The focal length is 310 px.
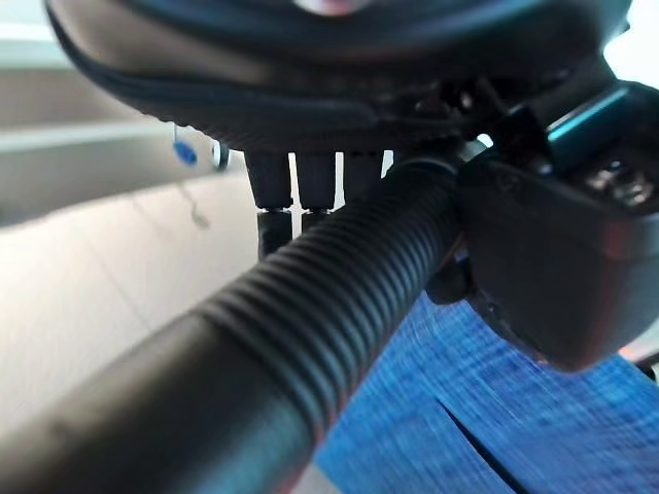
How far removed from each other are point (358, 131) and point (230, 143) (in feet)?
0.106

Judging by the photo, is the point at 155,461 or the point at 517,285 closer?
the point at 155,461

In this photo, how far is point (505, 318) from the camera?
0.080 meters

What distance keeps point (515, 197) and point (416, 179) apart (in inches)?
0.98

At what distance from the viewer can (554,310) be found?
0.066 meters

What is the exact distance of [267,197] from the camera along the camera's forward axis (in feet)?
0.406

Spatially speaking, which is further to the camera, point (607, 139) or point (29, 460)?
point (607, 139)

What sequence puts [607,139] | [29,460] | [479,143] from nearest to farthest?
[29,460] → [607,139] → [479,143]

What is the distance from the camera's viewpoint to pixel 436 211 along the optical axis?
0.075 metres

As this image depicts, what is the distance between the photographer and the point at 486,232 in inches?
2.85

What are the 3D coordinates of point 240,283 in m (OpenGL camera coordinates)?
(-0.017, -0.004, -0.052)

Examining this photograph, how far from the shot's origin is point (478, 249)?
3.04 inches

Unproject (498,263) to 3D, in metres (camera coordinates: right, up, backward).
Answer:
(0.037, -0.002, -0.074)

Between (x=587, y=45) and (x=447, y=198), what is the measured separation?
3.8cm

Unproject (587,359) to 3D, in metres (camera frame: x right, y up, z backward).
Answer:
(0.051, -0.022, -0.065)

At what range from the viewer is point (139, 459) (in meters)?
0.035

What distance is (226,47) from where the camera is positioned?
42 mm

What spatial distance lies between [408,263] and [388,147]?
0.030m

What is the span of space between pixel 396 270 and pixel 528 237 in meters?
0.028

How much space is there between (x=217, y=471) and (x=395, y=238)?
4.8 cm

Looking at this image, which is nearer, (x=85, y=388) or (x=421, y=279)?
(x=85, y=388)

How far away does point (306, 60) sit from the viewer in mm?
44

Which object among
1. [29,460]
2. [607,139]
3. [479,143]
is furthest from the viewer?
[479,143]
